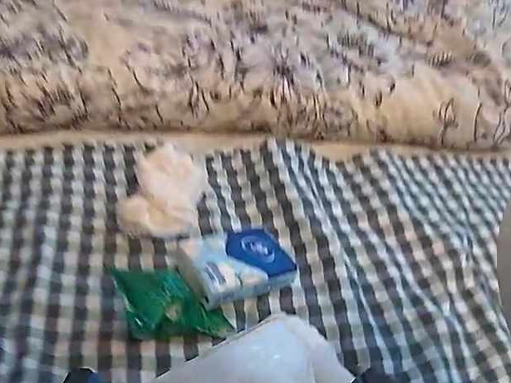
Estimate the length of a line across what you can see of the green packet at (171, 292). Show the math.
True size: about 4.4 cm
Endpoints: (171, 268), (171, 338)
Apparent size = 338 - 268 = 70 px
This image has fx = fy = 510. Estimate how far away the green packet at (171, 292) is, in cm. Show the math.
Depth = focal length * true size / apparent size = 510 * 4.4 / 70 = 32.1 cm
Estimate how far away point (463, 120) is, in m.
0.496
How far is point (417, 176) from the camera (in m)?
0.483
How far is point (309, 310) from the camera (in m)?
0.353
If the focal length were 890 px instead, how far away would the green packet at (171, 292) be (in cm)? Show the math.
Depth = focal length * true size / apparent size = 890 * 4.4 / 70 = 55.9 cm
